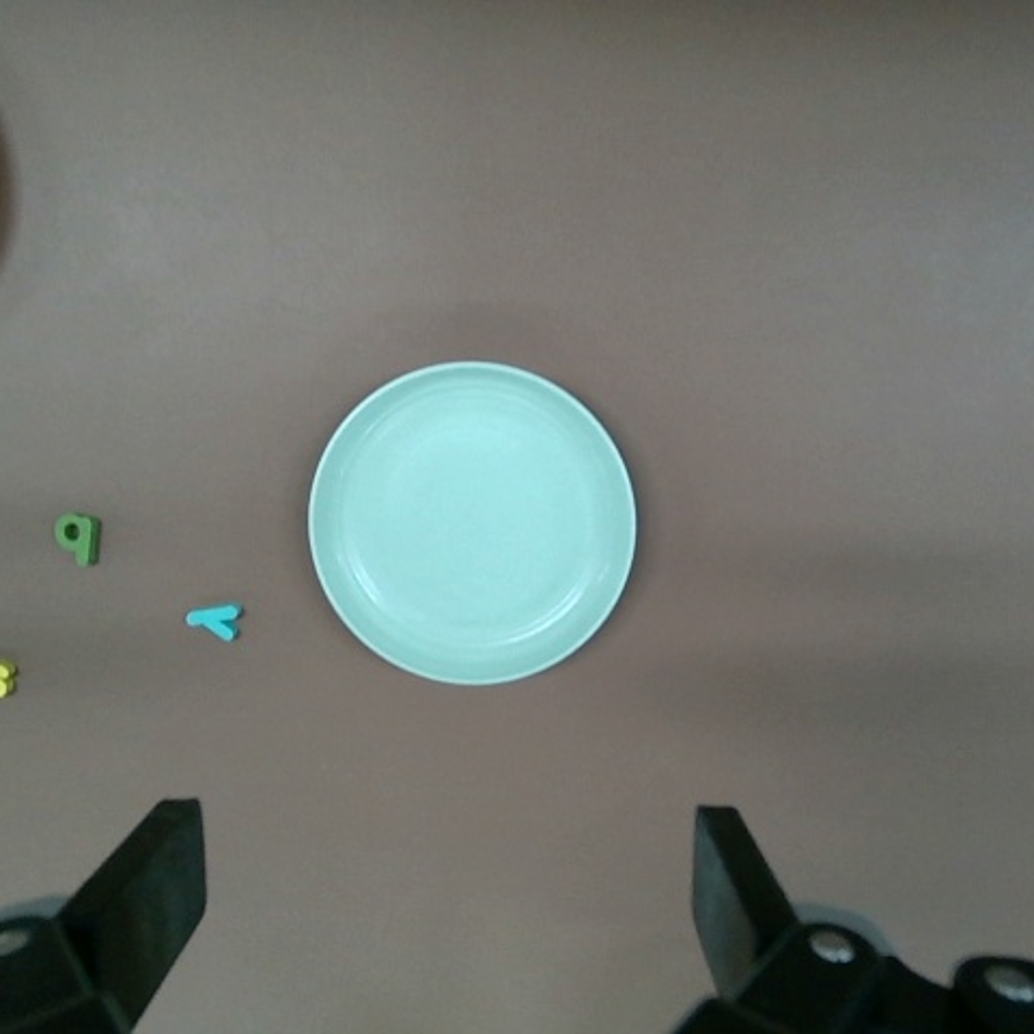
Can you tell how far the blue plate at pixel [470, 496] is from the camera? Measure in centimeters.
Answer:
52.3 cm
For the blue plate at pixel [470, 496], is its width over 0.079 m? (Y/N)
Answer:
Y
